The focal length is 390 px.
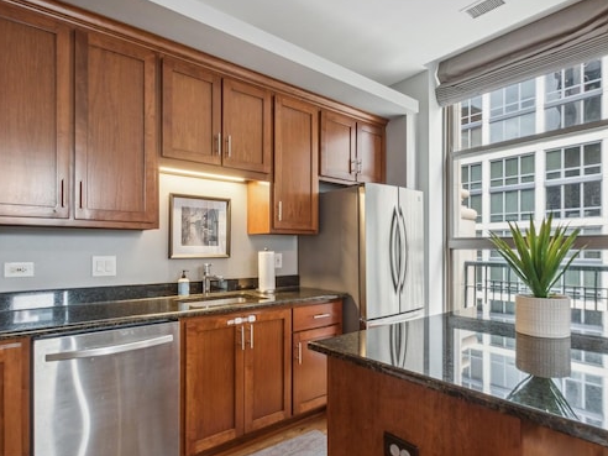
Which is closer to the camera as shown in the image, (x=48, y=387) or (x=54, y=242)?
(x=48, y=387)

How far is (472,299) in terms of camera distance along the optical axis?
3532mm

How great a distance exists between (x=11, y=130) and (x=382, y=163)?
2.81 metres

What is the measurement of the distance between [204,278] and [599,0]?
328 cm

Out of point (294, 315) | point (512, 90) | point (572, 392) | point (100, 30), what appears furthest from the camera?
point (512, 90)

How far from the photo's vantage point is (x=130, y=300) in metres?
2.52

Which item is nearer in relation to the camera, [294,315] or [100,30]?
[100,30]

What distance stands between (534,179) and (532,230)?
85.6 inches

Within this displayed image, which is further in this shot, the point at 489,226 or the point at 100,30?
the point at 489,226

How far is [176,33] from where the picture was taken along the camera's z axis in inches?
90.6

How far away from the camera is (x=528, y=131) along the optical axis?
3.06m

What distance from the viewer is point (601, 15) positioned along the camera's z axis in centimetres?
247

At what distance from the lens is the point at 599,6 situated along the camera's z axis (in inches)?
97.2

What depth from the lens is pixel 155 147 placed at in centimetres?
238

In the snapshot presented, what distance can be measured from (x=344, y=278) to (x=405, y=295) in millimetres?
574

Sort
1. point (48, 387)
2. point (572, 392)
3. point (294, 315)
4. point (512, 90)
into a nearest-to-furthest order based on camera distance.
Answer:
point (572, 392) → point (48, 387) → point (294, 315) → point (512, 90)

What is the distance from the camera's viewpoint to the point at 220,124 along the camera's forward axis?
2.64 m

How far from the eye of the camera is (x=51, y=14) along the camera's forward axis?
6.69 feet

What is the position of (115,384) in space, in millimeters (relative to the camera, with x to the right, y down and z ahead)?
(-903, 756, 1916)

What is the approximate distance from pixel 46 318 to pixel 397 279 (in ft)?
7.50

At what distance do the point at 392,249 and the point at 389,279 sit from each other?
9.5 inches

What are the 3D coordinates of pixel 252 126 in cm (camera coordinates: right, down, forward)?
(-36, -73, 281)

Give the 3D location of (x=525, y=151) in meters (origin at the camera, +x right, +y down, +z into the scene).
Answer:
(1.82, -0.63, 3.09)
